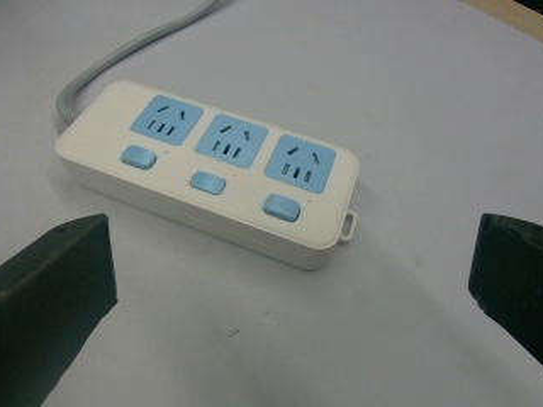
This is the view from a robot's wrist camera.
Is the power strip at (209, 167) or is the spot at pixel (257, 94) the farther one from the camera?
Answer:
I'd go with the spot at pixel (257, 94).
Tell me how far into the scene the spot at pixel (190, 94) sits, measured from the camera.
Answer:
Roughly 272 millimeters.
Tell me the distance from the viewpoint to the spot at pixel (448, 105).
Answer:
It's 287 millimeters away.
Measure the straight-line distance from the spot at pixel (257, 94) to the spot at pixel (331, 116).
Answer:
Roughly 58 millimeters.
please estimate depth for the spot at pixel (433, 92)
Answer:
Somewhere near 295 millimeters.
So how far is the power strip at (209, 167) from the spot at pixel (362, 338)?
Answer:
The distance is about 119 millimeters.
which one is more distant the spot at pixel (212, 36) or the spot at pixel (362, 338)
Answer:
The spot at pixel (212, 36) is further away.
